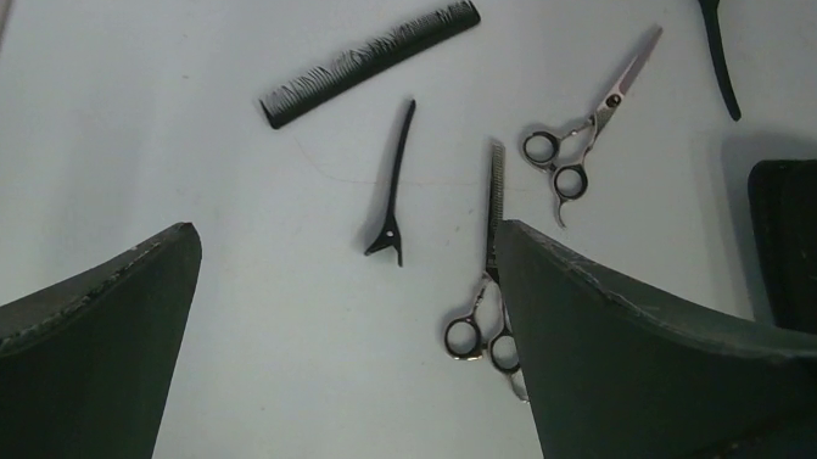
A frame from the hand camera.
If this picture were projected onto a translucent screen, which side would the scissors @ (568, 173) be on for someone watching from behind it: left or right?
Left
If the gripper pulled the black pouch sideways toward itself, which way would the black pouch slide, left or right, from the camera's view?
Left
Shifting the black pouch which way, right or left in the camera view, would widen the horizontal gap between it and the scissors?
Right
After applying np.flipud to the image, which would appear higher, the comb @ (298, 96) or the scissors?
The scissors
